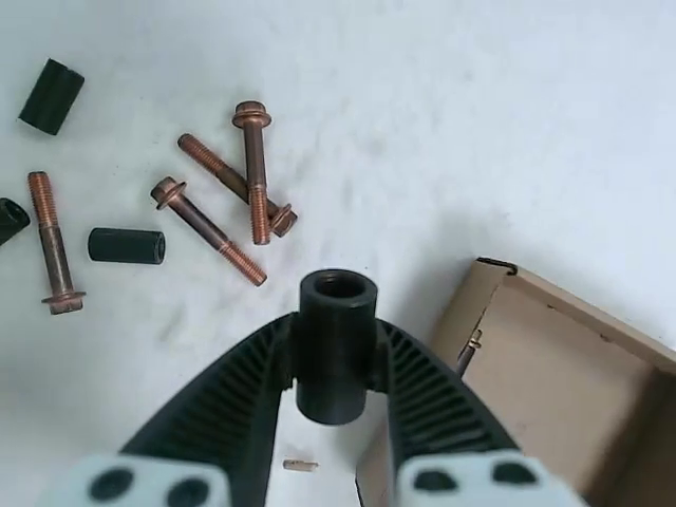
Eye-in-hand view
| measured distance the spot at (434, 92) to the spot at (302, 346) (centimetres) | 19.4 |
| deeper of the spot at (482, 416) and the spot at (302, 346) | spot at (302, 346) |
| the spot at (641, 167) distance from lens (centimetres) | 28.4 |
